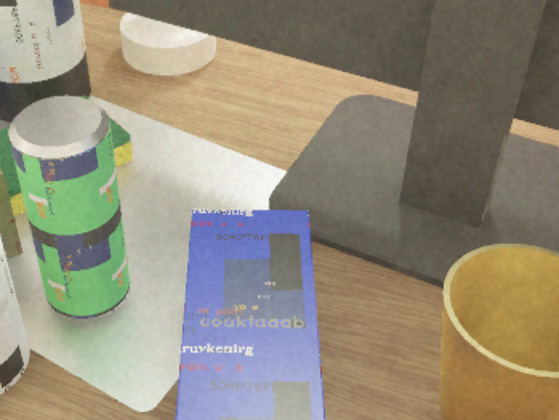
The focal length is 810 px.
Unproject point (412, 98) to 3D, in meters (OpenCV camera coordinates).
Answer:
(0.109, -0.092, 0.675)

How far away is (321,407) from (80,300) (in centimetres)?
17.5

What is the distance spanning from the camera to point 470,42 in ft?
1.53

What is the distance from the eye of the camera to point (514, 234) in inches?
21.47

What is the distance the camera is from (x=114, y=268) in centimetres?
47.1

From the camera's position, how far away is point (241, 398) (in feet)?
1.21

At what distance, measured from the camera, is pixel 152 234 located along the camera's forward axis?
546 mm

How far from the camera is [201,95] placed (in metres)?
0.67

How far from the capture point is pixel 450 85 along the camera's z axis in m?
0.49

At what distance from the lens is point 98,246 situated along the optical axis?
17.70 inches

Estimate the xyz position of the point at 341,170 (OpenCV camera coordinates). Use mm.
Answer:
(44, -28, 587)

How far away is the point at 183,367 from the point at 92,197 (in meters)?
0.11
